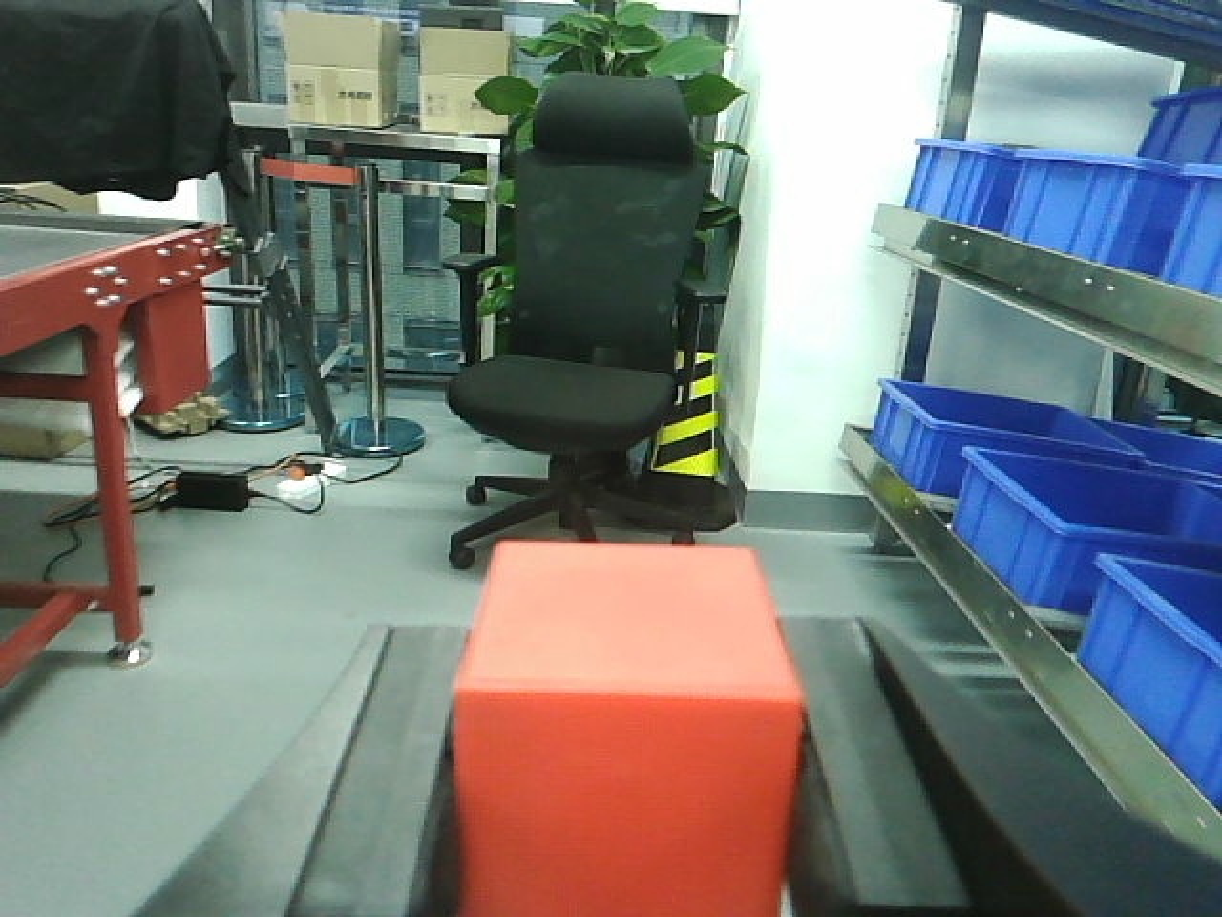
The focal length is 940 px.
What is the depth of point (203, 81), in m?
1.729
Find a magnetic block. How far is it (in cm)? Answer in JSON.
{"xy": [631, 692], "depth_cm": 8.2}
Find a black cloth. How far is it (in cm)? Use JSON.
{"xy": [111, 85], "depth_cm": 172.8}
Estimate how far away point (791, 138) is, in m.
2.273
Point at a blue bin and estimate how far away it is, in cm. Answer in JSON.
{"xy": [1152, 640], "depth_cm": 123.0}
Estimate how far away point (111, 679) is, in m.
1.756
